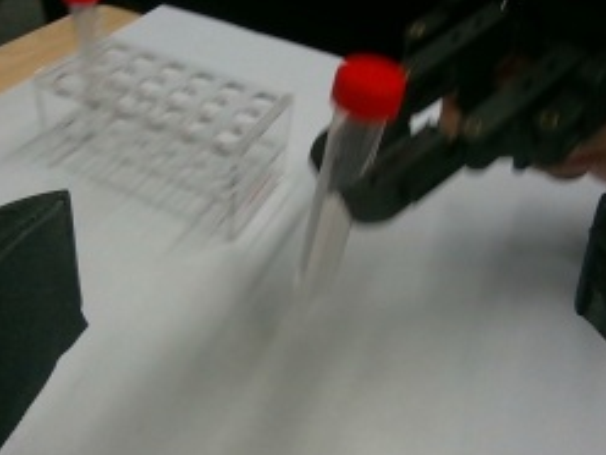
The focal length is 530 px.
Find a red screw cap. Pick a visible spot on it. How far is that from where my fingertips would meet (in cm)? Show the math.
Where the fingertips would meet: at (323, 229), depth ≈ 11.4 cm
Red screw cap: at (370, 81), depth ≈ 15.5 cm
Forward = object depth - fingertip depth = 15.5 - 11.4 = 4.1 cm
Right of the fingertips ≈ 1.7 cm
Down from the fingertips ≈ -4.0 cm
Total distance = sqrt(forward^2 + right^2 + down^2) = sqrt(4.1^2 + 1.7^2 + (-4.0)^2) = 6.0 cm
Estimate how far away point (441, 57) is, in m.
0.201
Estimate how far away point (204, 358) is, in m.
0.284
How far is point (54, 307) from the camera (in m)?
0.082
